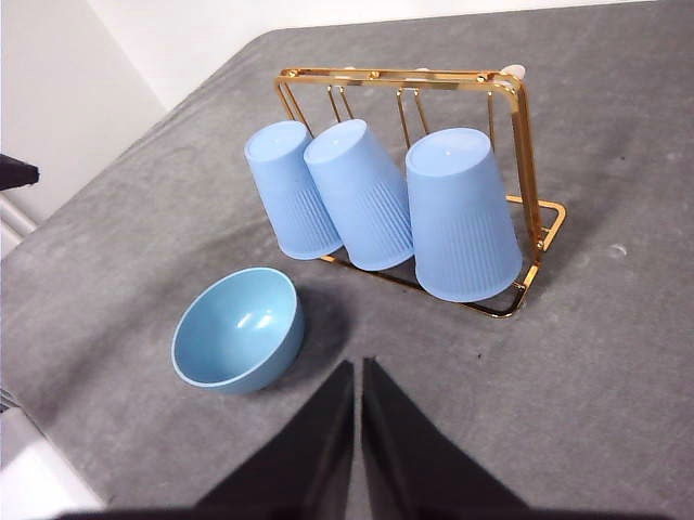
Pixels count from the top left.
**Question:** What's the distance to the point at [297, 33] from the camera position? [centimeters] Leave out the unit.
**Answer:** 98.5

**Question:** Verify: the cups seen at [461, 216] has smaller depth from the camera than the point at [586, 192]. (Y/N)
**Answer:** Y.

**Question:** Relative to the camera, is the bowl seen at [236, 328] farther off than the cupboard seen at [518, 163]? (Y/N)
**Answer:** Y.

